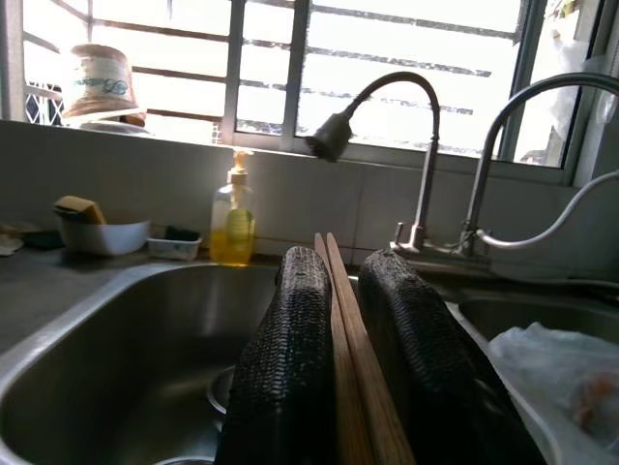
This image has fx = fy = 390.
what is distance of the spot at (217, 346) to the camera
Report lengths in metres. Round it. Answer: 0.62
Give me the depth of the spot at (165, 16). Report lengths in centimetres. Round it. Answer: 80
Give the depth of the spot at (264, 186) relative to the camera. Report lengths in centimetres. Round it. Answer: 68
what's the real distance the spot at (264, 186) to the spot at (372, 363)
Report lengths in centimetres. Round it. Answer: 61
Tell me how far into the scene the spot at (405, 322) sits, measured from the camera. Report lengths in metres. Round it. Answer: 0.07
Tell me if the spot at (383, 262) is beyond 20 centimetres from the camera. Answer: no
